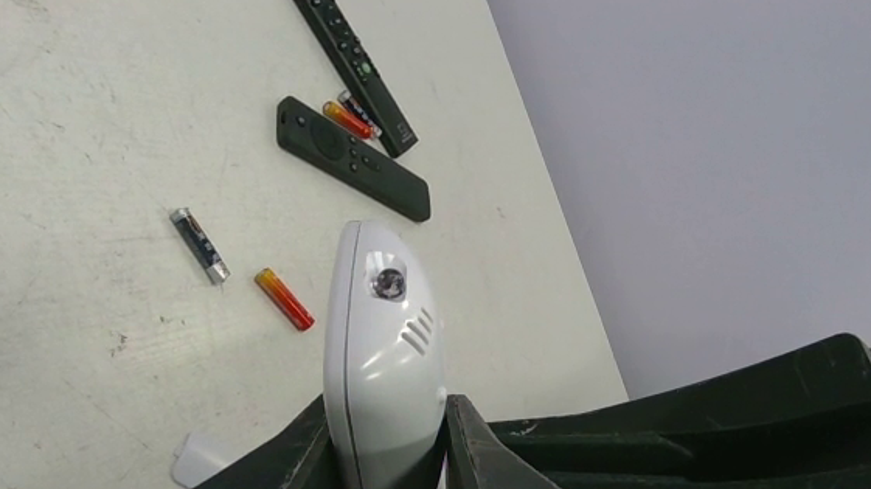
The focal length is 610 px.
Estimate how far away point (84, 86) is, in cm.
30.1
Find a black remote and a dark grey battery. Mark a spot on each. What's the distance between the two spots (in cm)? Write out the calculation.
Black remote: pixel (306, 132), depth: about 40.9 cm
Dark grey battery: pixel (182, 218), depth: about 31.7 cm
Difference in the image plane: about 8.9 cm
Depth difference = 40.9 - 31.7 = 9.2 cm
Straight-line distance = sqrt(difference in the image plane^2 + depth difference^2) = sqrt(8.9^2 + 9.2^2) = 12.8 cm
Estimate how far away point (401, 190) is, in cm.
48.2
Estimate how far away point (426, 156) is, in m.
0.55
